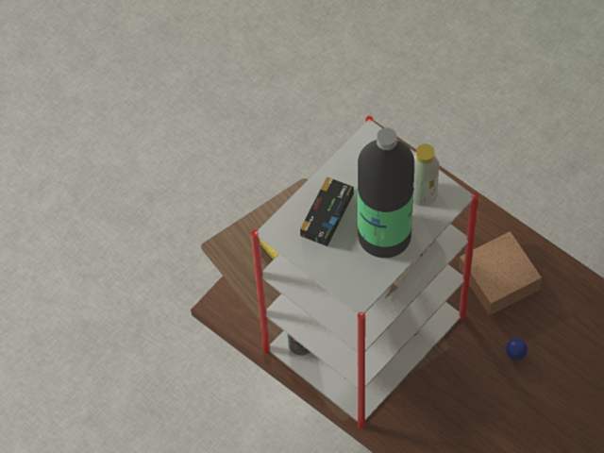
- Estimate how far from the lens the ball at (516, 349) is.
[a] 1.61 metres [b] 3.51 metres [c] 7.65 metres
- [b] 3.51 metres
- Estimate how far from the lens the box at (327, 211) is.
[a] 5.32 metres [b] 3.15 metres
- [b] 3.15 metres
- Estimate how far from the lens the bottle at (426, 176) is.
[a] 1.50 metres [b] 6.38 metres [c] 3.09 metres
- [c] 3.09 metres
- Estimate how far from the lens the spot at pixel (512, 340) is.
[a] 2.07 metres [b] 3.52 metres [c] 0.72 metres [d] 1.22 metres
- [b] 3.52 metres
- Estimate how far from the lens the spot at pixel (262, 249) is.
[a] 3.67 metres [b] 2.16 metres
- [a] 3.67 metres
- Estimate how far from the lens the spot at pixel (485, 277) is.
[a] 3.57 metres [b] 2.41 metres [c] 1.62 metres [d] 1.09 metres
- [a] 3.57 metres
